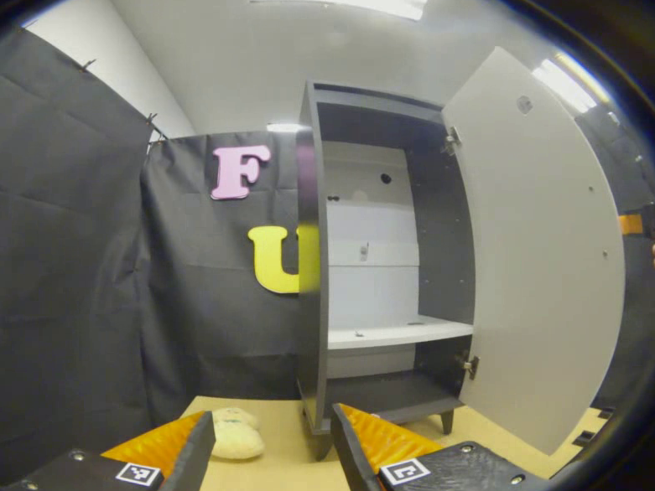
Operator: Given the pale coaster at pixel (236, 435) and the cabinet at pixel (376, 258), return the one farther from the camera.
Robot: The cabinet.
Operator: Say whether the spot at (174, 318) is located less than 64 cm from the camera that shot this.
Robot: No.
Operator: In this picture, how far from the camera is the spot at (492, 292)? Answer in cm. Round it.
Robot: 50 cm.
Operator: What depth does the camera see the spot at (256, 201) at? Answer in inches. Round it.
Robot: 48 in.
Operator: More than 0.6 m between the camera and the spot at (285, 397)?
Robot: Yes.
